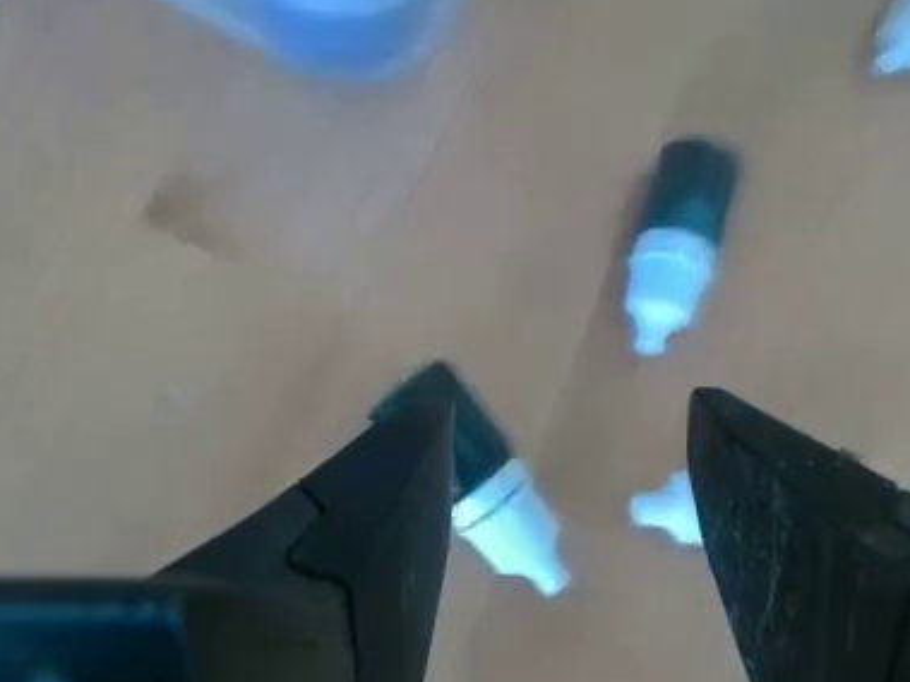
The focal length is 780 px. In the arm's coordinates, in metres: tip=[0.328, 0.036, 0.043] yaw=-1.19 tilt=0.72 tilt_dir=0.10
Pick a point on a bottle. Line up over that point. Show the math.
Bottle: pixel (673, 258)
Where the gripper would land: (503, 479)
Offset right in the picture ≈ 0.037 m
Offset up in the picture ≈ 0.046 m
Picture right, in the arm's axes = (cos(yaw), sin(yaw)) = (cos(-1.19), sin(-1.19)) = (0.372, -0.928)
Picture up, in the arm's axes = (-sin(yaw), cos(yaw)) = (0.928, 0.372)
Move = offset right · picture right + offset up · picture up = 0.037 · (0.372, -0.928) + 0.046 · (0.928, 0.372) = (0.056, -0.017) m
New position = tip + move = (0.328, 0.036) + (0.056, -0.017) = (0.384, 0.019) m
Distance to move = √(0.056² + (-0.017)²) = 0.059 m
Lined up before the move (within 0.02 m)? 0.059 ≥ 0.02, so no
